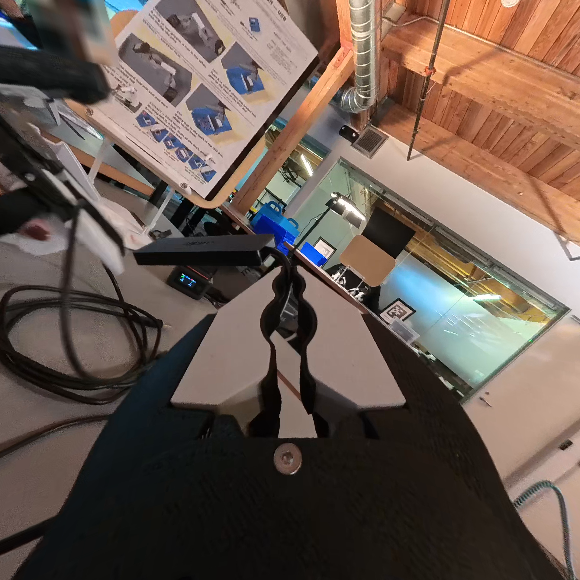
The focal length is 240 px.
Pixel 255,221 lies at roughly 2.38 metres from the camera.
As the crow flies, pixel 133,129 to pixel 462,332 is 4.09 metres.
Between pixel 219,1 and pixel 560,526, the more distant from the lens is pixel 560,526.
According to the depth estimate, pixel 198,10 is 0.48 metres from the camera.
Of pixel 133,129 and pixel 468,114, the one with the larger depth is pixel 468,114.
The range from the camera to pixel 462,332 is 3.40 metres.
